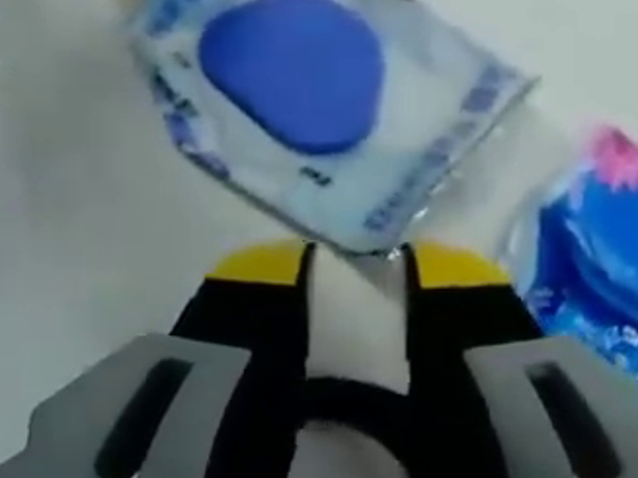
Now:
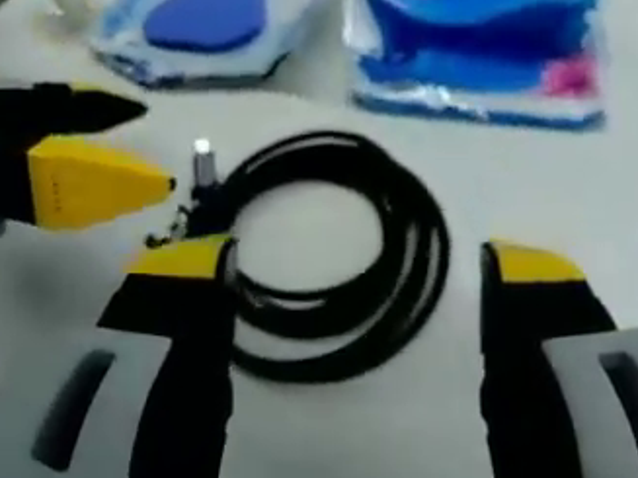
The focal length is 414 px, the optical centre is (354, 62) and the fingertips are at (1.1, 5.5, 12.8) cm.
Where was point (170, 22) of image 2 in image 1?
[241, 50]
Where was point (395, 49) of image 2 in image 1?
[545, 283]
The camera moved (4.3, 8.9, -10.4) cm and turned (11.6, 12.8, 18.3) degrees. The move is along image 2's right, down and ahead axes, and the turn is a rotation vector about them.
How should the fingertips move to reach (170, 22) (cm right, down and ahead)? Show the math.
In image 1: (241, 50)
Lens distortion: noticeable, but triangulation still works here
Without the rotation = (241, 50) rotated by (-11.6, -12.8, -18.3) degrees = (147, 193)
Shift in y = 193 − 22 = 171 px
Pixels from centre = 193 − 62 = 131 px
Depth = (focal length × move down − pixels from centre × move ahead) / shift = (414 × 8.9 − 131 × (-10.4)) / 171 = (3684.6 − (-1362.4)) / 171 = 5047 / 171 = 29.5 cm
Right of the camera ≈ -14.1 cm
Down from the camera ≈ -3.0 cm
Offset = (right, down, depth) − fingertips = (-14.1, -3.0, 29.5) − (1.1, 5.5, 12.8) = (-15.2, -8.5, 16.7) cm
Would the fingertips close on that exact spot? no
